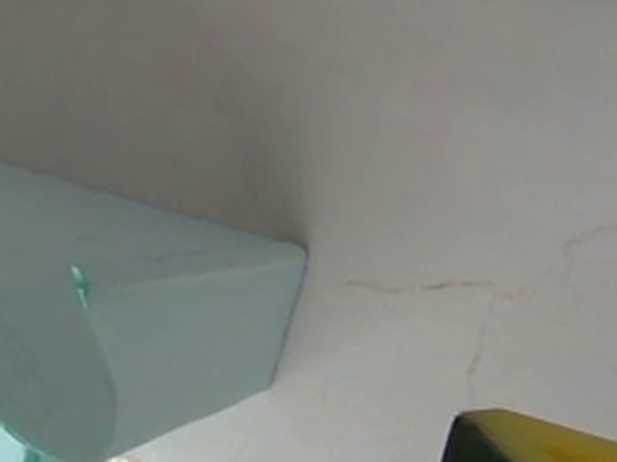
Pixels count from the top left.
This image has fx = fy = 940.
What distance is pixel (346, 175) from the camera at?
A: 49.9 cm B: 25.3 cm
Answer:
B
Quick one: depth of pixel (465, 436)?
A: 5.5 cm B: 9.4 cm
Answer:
B
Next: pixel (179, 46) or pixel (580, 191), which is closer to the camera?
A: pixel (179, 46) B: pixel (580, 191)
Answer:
B
